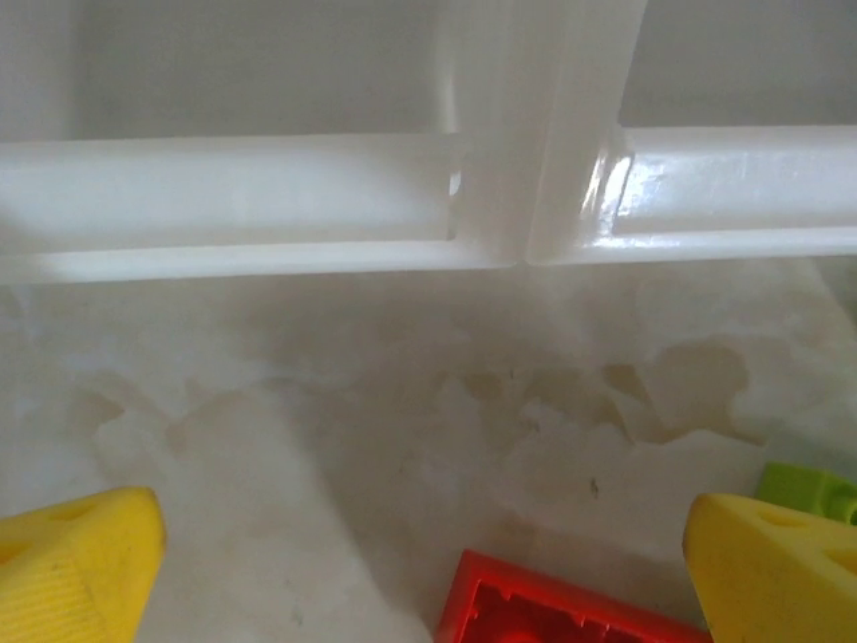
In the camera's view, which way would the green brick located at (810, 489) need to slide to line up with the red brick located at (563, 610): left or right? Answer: left
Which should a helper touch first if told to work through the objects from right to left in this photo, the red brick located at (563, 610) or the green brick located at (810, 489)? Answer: the green brick
